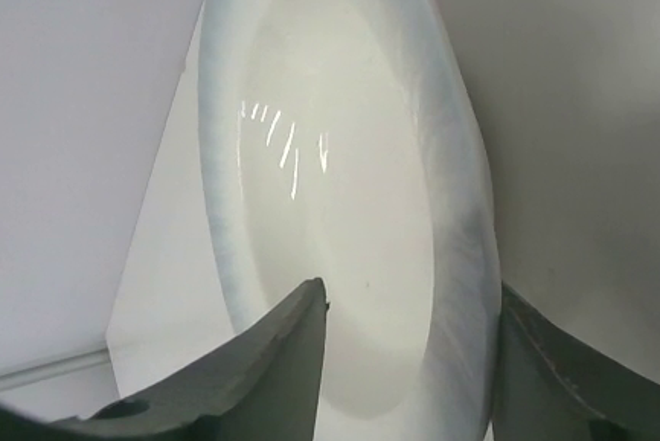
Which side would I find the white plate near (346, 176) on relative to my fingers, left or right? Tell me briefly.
It's left for the white plate.
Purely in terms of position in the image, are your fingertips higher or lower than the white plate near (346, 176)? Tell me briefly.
The fingertips are lower in the image.
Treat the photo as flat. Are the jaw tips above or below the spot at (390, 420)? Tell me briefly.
The jaw tips appear above the spot at (390, 420) in the photo.
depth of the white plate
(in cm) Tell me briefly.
22.8 centimetres or so.
